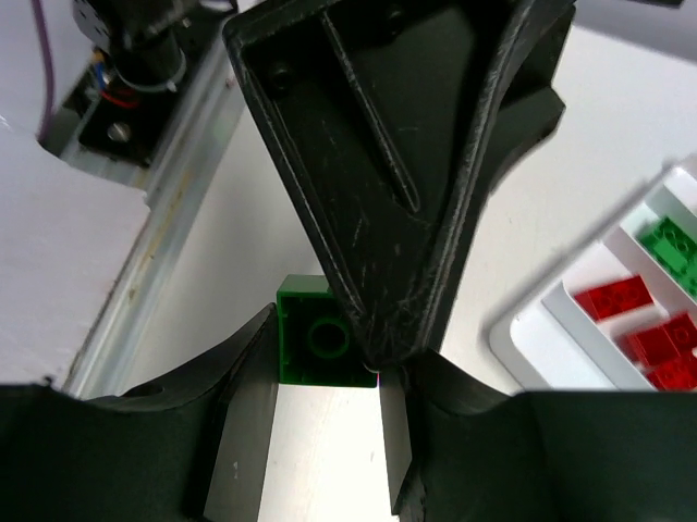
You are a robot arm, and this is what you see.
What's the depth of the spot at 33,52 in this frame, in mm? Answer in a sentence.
The spot at 33,52 is at a depth of 421 mm.
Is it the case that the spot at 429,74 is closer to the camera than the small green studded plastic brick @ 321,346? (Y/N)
Y
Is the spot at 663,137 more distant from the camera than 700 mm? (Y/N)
N
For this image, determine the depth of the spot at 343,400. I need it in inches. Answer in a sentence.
The range from the camera to the spot at 343,400 is 14.2 in.
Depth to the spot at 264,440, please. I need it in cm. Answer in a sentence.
In this image, the depth of the spot at 264,440 is roughly 11.9 cm.
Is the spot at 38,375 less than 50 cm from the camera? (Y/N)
Y
